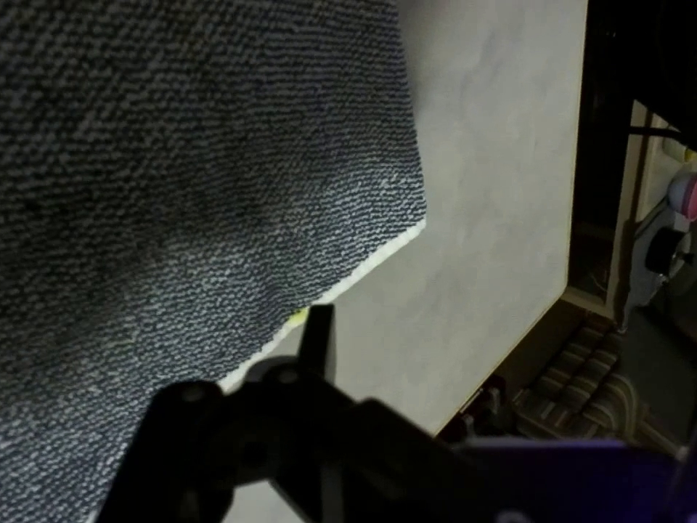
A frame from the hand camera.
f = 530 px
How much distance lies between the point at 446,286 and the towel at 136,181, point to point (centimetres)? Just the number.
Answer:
25.6
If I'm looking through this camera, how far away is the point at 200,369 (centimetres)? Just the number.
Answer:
21.2
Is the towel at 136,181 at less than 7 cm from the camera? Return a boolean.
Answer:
False
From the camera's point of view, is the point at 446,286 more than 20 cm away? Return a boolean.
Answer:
True
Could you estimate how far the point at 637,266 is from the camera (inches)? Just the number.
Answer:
77.1
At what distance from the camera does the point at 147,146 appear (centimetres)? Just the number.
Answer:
16.9
